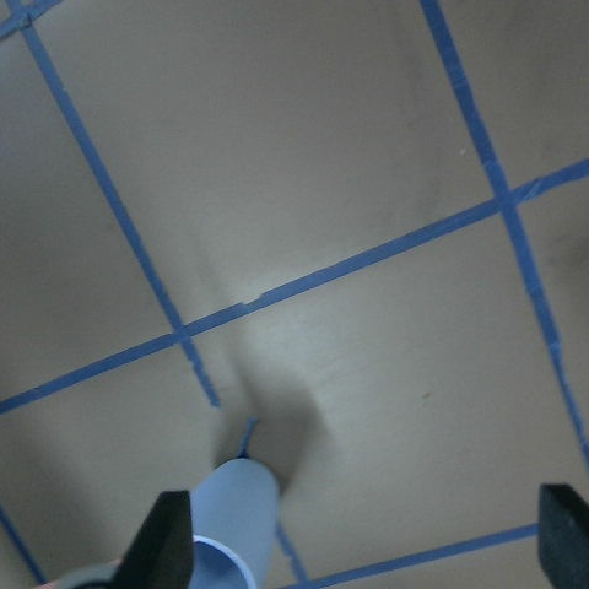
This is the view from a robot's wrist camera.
Question: Robot: what's my move to the cup @ (231, 514) in my own frame, on all axes? Report lengths in centimeters. Answer in JSON. Positive means right and up and forward.
Answer: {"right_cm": -7.0, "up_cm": -10.3, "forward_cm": 19.9}

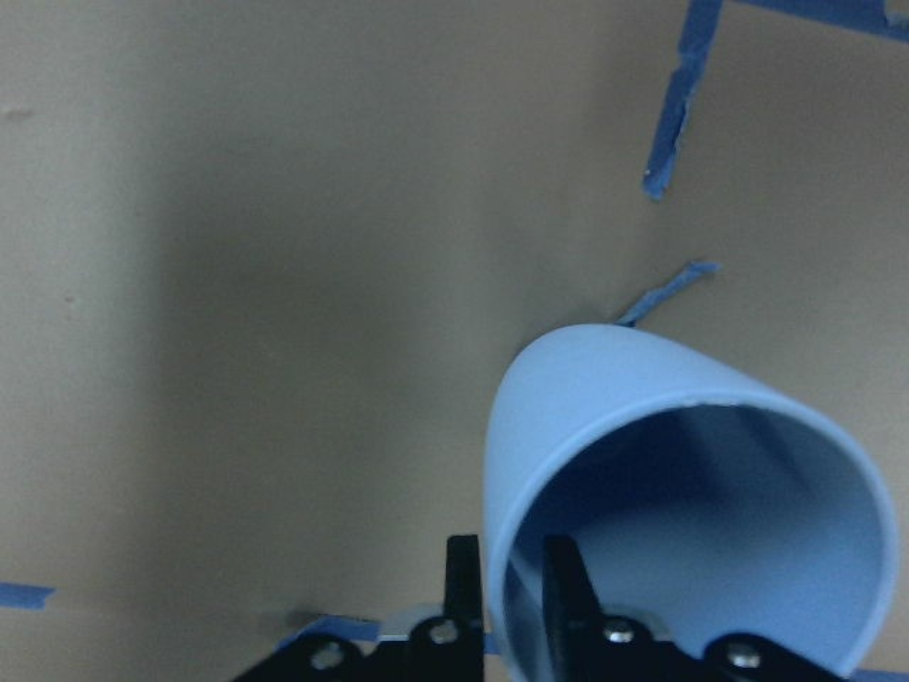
Question: Robot: what's my move to the blue cup @ (612, 398) in my own frame, on all axes? Report lengths in centimeters. Answer in JSON. Use signs: + is right and up and forward.
Answer: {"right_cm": 2.0, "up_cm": 4.8, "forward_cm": -1.8}

